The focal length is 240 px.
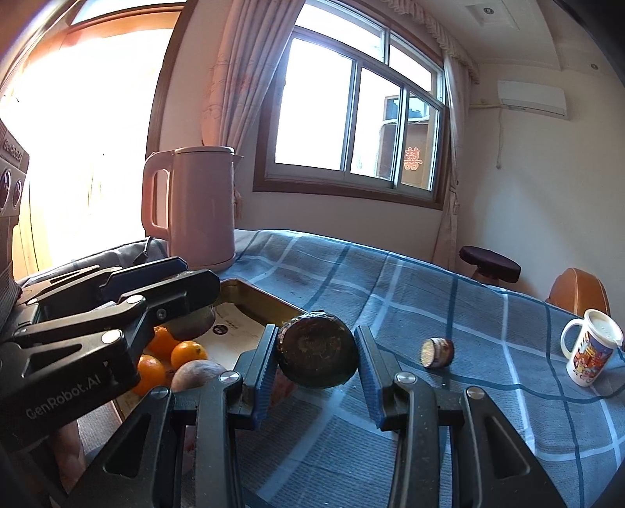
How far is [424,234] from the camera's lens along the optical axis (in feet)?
6.815

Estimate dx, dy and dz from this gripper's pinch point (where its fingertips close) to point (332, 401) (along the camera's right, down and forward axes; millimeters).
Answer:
(14, 81, 60)

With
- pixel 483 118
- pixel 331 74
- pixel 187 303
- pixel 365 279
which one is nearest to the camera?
pixel 187 303

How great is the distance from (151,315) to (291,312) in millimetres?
178

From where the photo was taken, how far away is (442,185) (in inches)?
79.28

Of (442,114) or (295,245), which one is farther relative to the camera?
(442,114)

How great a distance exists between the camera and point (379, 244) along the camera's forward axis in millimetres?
1778

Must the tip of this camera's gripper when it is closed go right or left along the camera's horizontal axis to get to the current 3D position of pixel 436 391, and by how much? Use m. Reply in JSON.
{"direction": "right", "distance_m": 0.043}

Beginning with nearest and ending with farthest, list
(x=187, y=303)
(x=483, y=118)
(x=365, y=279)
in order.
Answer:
(x=187, y=303), (x=365, y=279), (x=483, y=118)

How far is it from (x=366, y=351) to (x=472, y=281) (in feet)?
1.204

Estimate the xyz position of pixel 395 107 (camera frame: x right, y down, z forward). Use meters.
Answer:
(0.637, -1.287, 1.519)

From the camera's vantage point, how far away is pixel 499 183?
1.742 metres

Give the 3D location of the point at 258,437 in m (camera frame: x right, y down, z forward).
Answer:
(-0.044, 0.129, 0.147)

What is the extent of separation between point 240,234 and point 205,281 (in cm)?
46.9

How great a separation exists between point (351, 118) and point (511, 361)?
5.119 feet

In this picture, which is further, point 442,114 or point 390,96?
point 442,114

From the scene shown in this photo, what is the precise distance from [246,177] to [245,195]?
0.094m

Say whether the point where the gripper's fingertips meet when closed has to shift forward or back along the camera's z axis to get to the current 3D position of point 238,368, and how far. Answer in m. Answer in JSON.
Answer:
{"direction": "back", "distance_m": 0.044}

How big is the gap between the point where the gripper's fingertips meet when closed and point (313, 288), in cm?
25.5

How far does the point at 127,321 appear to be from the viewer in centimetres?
6.7

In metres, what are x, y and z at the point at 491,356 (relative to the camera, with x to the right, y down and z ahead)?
(0.243, 0.120, 0.247)

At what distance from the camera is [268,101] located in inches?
38.84

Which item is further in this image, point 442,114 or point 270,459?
point 442,114

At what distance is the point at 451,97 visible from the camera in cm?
152.5

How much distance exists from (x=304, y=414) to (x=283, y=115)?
1389 mm

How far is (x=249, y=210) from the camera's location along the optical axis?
117.0 centimetres

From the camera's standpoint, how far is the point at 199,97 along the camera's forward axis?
79.5cm
